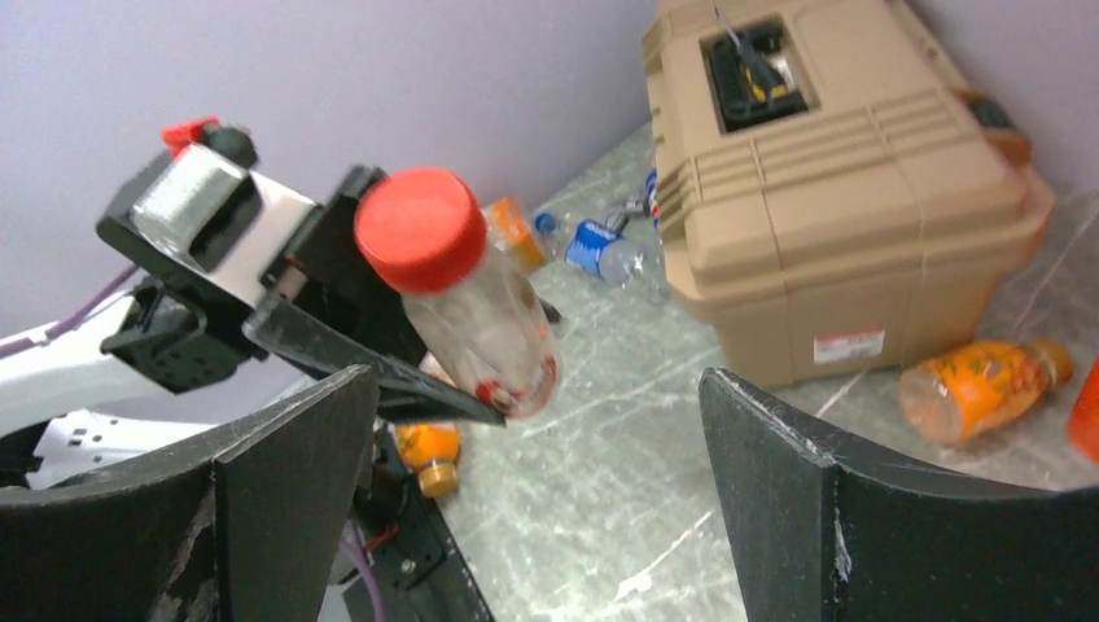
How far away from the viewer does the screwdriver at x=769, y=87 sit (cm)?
47.1 cm
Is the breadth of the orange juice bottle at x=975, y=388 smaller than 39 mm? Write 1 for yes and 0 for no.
0
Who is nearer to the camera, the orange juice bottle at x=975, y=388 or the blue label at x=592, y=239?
The orange juice bottle
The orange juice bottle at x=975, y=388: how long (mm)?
129 mm
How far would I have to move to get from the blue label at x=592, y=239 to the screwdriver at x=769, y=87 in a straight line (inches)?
11.0 in
